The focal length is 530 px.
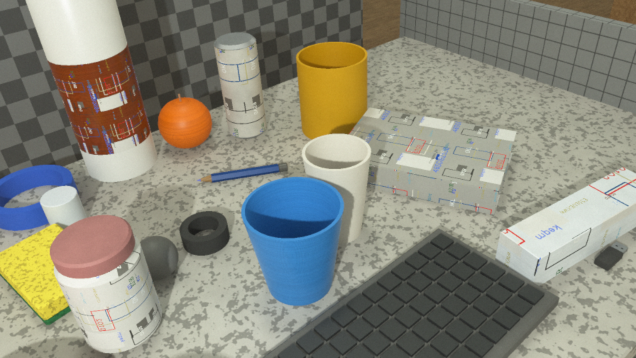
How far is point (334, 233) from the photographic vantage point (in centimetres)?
44.4

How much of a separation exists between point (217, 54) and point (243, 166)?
0.472 ft

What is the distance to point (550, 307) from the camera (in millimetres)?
453

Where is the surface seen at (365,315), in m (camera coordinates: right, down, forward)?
(0.040, 0.115, 0.451)

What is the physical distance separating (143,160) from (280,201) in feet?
0.838

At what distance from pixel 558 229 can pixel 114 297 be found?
389 millimetres

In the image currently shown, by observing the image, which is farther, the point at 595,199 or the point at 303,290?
the point at 595,199

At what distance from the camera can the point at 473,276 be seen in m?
0.480

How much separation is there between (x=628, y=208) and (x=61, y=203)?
0.571 m

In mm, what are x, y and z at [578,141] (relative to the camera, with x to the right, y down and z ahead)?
(334, -48, 683)

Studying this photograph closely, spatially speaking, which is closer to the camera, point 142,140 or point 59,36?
point 59,36

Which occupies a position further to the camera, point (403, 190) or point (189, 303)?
point (403, 190)

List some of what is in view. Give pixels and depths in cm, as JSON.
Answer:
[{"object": "jar", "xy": [106, 283], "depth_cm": 40.4}, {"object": "pencil", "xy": [245, 172], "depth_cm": 65.0}, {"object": "book", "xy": [436, 158], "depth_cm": 61.1}]

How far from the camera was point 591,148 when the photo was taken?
2.196ft

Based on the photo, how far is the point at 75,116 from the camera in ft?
2.019

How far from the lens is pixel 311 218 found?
0.506 m

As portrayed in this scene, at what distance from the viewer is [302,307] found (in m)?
0.483

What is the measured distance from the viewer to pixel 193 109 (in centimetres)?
68.6
